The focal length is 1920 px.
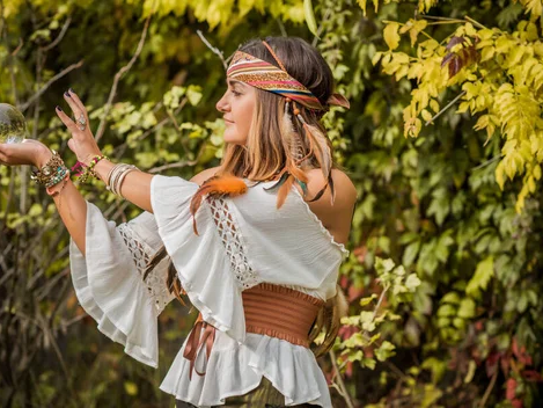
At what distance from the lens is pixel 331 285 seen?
3.98 m

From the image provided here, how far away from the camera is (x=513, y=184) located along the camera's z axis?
732cm

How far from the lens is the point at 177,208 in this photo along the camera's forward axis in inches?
142

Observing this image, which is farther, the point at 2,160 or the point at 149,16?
the point at 149,16

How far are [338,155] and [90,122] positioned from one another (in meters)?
2.61

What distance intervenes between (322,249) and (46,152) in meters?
0.58

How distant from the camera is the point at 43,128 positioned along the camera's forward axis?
9281 millimetres

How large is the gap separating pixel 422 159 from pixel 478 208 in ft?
0.97

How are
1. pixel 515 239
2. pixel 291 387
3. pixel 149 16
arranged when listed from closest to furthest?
1. pixel 291 387
2. pixel 515 239
3. pixel 149 16

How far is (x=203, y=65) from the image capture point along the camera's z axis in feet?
29.6

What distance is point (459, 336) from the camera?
7.68 metres

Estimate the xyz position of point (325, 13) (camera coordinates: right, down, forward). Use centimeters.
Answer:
(20, -71, 719)

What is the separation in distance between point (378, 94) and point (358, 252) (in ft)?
2.14

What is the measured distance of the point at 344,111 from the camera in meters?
7.64

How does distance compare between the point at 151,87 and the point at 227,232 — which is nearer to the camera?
the point at 227,232

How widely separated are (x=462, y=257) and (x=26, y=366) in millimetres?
1875

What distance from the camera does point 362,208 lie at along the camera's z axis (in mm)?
7795

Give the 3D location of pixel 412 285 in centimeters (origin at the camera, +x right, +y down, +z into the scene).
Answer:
(45, 26, 610)

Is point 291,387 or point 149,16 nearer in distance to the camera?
point 291,387

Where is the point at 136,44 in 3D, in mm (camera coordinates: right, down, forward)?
(-650, -764, 9183)

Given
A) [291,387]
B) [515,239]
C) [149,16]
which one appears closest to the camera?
[291,387]

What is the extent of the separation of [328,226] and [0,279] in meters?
5.08

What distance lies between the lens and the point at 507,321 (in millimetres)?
7368
